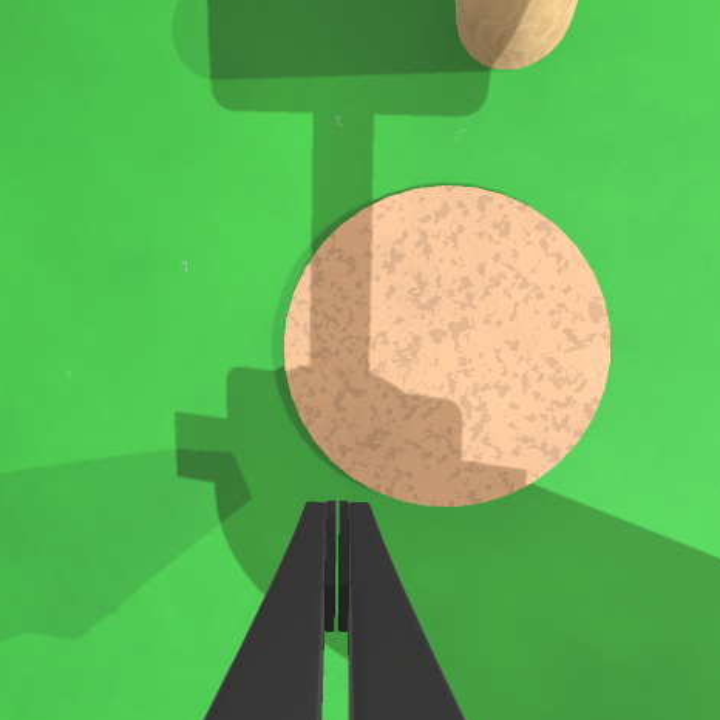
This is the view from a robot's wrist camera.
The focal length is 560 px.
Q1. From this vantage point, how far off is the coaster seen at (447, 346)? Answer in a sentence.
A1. It's 15.8 cm away.

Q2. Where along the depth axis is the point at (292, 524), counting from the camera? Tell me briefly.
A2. Maybe 17.5 cm.

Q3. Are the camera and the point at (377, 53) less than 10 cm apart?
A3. No.

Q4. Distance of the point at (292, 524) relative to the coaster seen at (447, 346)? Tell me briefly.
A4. 7.4 cm or so.

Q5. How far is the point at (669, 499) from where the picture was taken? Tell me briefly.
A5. 15.3 cm or so.

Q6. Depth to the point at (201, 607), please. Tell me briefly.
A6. About 18.3 cm.

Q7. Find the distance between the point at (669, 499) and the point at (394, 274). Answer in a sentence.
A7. My estimate is 9.6 cm.

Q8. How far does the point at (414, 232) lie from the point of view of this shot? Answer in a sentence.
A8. It's roughly 15.7 cm from the lens.

